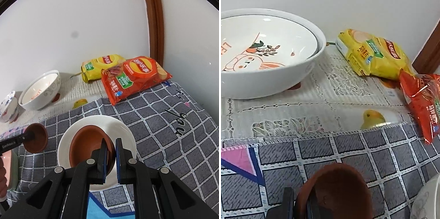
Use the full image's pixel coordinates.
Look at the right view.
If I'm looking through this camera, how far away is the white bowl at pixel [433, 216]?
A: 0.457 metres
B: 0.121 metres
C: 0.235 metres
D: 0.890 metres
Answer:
B
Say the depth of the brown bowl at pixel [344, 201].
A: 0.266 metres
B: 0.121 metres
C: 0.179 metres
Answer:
B
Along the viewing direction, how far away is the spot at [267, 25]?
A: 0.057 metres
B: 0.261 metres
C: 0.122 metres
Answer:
B
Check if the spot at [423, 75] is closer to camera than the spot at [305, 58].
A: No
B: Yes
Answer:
A
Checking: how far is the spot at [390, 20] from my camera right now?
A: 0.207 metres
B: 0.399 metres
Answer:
B
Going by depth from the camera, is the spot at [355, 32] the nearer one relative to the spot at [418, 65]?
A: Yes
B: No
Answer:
A
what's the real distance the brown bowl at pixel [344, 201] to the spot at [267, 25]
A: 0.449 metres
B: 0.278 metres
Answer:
B
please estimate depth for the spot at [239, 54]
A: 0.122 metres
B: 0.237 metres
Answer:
B
